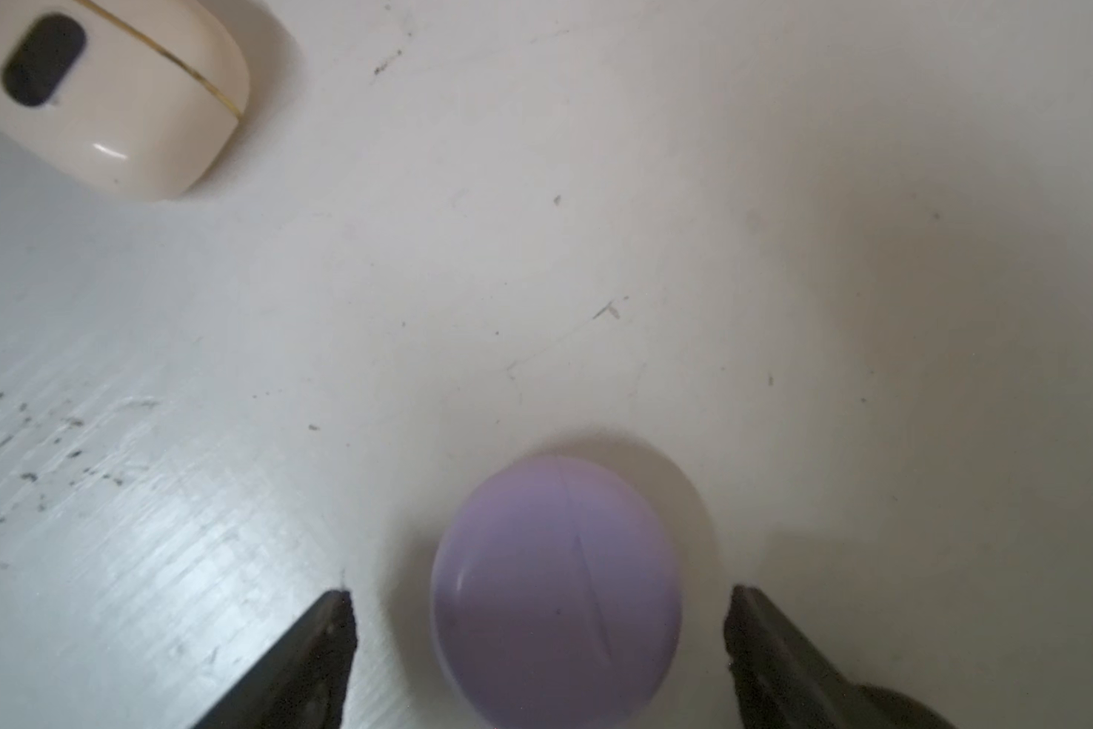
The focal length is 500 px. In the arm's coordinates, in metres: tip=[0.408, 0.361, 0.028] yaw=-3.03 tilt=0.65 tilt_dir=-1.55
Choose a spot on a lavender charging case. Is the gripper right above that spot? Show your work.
Lavender charging case: pixel (560, 619)
Spot straight below the gripper: (534, 619)
Error right in the image ≈ 0.005 m
Error up in the image ≈ 0.000 m
Image right, in the arm's axes = (cos(yaw), sin(yaw)) = (cos(-3.03), sin(-3.03)) = (-0.994, -0.111)
Image up, in the arm's axes = (-sin(yaw), cos(yaw)) = (0.111, -0.994)
Move = error right · image right + error up · image up = 0.005 · (-0.994, -0.111) + 0.000 · (0.111, -0.994) = (-0.005, -0.001) m
Goal = tip + move = (0.408, 0.361) + (-0.005, -0.001) = (0.403, 0.360) m
Distance to move = √((-0.005)² + (-0.001)²) = 0.005 m
Lined up (within 0.02 m)? 0.005 < 0.02, so yes
